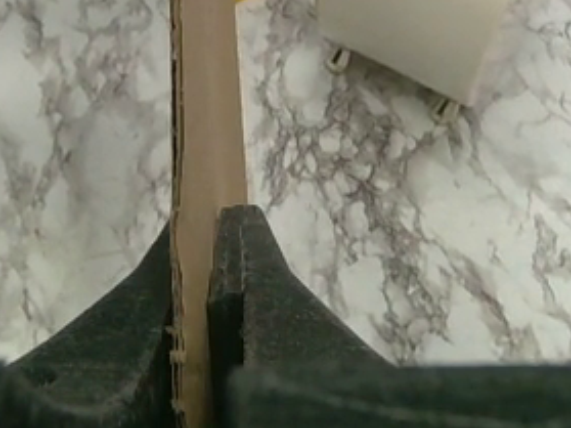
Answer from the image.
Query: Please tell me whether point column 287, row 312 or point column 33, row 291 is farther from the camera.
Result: point column 33, row 291
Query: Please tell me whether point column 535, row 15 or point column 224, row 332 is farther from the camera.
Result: point column 535, row 15
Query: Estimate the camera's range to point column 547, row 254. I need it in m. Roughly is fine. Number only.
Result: 0.75
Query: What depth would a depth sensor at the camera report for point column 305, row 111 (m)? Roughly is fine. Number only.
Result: 0.83
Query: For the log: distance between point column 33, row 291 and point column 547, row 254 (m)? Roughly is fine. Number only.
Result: 0.46
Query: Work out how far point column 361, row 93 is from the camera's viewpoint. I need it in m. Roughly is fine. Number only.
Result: 0.84
